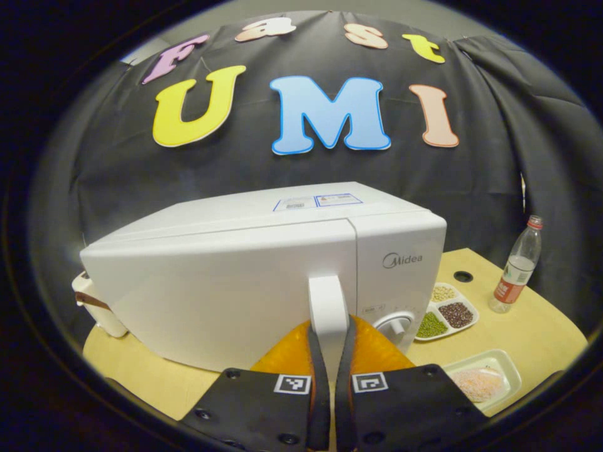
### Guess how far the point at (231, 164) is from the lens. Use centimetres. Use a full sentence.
Relative to the camera, the point at (231, 164) sits at a depth of 52.4 centimetres.

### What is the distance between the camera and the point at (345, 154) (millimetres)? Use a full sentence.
From where the picture was taken, the point at (345, 154) is about 539 millimetres away.

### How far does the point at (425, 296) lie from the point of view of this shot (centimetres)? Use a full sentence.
The point at (425, 296) has a depth from the camera of 14.4 centimetres.

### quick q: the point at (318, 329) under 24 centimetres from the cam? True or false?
True

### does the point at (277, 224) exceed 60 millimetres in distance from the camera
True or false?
True

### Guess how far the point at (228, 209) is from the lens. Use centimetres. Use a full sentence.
The distance from the camera to the point at (228, 209) is 22.0 centimetres.

